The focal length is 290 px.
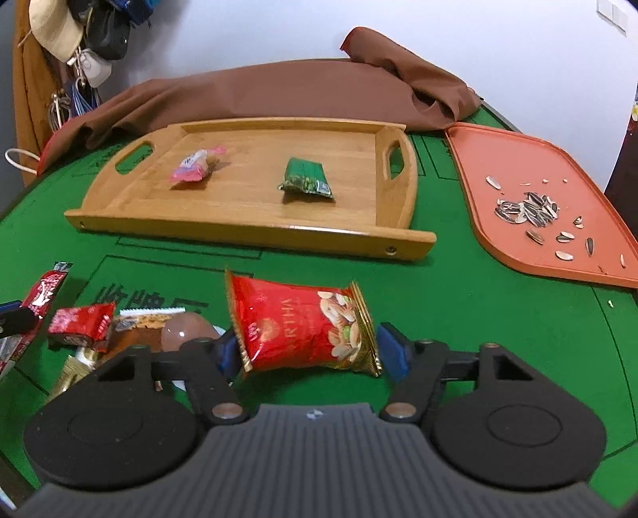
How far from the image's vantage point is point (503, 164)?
34.5 centimetres

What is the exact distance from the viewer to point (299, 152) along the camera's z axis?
34.6cm

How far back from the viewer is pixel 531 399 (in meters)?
0.050

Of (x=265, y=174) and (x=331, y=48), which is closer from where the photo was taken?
(x=265, y=174)

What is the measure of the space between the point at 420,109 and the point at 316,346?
45.7 cm

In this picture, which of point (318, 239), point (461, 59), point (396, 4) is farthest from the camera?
point (461, 59)

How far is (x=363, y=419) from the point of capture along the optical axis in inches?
2.13

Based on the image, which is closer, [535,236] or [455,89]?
[535,236]

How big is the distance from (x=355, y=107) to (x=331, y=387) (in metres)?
0.405

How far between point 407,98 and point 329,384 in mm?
455

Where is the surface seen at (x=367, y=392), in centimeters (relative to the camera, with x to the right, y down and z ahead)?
(2.9, 7.7, 15.1)

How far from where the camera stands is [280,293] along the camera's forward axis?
12.8 centimetres

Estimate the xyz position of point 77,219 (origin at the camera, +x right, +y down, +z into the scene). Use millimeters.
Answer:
(-261, -37, 250)

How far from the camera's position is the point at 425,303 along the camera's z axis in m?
0.194

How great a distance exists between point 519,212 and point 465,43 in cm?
77.3

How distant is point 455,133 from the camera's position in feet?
1.373

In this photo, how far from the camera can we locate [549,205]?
0.877 ft

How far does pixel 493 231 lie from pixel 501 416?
242 millimetres

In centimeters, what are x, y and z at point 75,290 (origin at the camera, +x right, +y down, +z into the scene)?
(-21.7, 3.4, 20.5)

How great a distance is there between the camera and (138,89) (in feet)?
1.622

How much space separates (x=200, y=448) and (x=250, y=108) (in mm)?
478

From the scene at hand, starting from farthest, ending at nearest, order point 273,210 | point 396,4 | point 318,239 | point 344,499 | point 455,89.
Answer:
point 396,4
point 455,89
point 273,210
point 318,239
point 344,499
